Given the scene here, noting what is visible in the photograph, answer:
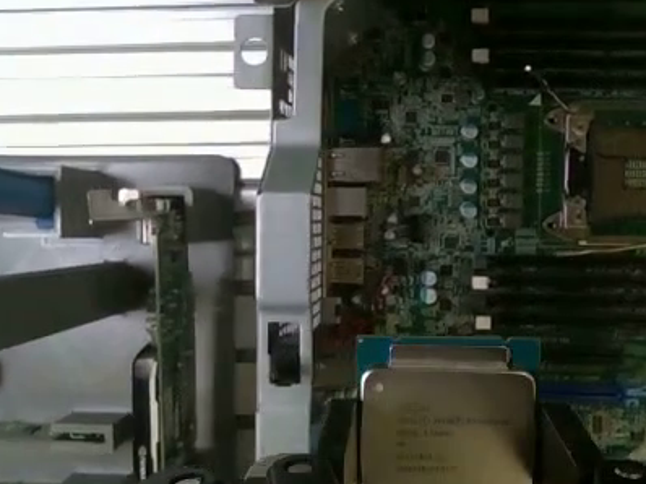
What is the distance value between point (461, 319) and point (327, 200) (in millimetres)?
98

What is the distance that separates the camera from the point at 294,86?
214 millimetres

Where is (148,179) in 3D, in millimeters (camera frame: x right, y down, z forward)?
(-100, -36, 381)

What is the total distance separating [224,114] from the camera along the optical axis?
37.5cm

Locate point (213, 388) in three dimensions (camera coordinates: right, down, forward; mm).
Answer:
(-63, 85, 380)

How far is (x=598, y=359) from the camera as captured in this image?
0.33m

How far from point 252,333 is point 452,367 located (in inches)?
9.76

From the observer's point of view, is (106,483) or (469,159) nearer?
(469,159)

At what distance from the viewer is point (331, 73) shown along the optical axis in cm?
33.4

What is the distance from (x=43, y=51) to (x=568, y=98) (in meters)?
0.30

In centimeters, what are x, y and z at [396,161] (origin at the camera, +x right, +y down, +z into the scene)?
(4.0, -4.4, 34.5)

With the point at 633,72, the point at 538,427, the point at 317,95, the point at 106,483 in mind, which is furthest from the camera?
the point at 106,483

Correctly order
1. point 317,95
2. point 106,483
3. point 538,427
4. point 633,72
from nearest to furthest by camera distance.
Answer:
point 538,427 < point 317,95 < point 633,72 < point 106,483

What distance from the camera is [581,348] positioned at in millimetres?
331

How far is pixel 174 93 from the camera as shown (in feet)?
1.25

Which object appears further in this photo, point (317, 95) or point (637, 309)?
point (637, 309)

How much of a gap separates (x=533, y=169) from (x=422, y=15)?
102 millimetres

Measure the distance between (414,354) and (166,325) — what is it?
185mm

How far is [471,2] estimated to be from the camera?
13.11 inches

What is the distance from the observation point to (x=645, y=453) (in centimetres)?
32.8

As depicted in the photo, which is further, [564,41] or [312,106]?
[564,41]

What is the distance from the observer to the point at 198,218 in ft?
1.24

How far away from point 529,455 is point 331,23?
6.34 inches
